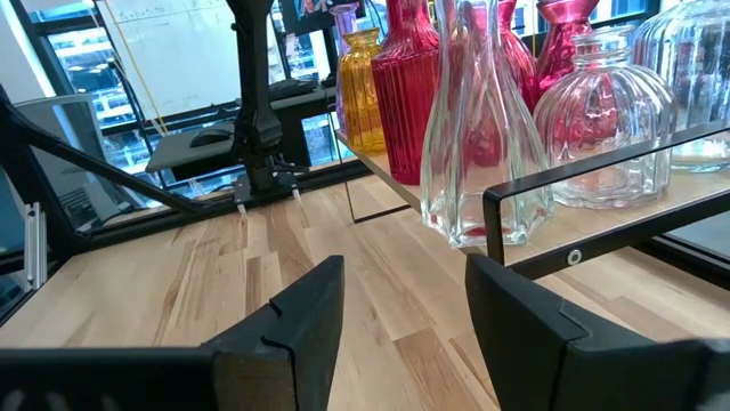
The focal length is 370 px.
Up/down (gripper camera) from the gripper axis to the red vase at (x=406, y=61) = Up
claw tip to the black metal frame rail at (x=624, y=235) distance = 4.7 inches
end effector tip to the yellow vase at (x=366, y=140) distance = 10.6 inches
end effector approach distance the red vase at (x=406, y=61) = 6.1 inches
